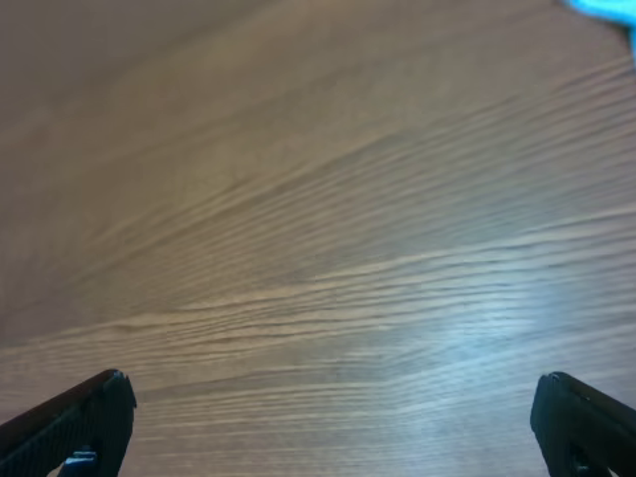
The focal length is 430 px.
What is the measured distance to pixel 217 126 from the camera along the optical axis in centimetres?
49.2

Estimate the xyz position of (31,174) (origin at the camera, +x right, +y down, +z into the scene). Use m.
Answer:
(-0.404, -0.091, 0.615)

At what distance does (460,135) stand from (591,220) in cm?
12.4

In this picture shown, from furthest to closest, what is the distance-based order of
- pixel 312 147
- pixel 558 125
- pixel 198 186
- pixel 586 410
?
pixel 198 186 → pixel 312 147 → pixel 558 125 → pixel 586 410

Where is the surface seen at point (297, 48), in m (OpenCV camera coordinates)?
(-0.023, -0.216, 0.487)

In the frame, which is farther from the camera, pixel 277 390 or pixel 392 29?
pixel 392 29

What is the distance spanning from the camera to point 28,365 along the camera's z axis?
475 millimetres

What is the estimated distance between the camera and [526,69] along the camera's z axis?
14.21 inches

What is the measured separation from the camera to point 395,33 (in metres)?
0.436

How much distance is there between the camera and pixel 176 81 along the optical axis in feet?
1.824

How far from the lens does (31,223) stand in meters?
0.570

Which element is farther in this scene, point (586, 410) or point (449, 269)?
point (449, 269)

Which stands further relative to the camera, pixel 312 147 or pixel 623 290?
pixel 312 147

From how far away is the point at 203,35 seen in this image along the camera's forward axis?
0.570m

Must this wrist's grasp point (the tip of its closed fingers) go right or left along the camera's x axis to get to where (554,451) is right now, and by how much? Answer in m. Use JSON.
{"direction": "right", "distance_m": 0.045}

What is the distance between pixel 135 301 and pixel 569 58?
1.511 ft

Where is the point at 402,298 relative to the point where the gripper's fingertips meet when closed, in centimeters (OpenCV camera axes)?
(6.3, 1.2, 23.8)

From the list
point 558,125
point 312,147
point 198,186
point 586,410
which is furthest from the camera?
point 198,186

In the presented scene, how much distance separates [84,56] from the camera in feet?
1.939

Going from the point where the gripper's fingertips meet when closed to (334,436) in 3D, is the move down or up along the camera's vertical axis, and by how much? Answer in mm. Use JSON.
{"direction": "down", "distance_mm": 112}

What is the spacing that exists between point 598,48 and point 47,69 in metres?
0.669

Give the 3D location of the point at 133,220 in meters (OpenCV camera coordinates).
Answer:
(-0.209, -0.020, 0.493)

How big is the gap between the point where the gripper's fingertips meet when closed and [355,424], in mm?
243

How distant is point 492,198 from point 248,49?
352mm

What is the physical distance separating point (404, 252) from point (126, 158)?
0.380 meters

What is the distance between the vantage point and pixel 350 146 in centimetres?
40.7

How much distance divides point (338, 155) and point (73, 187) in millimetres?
368
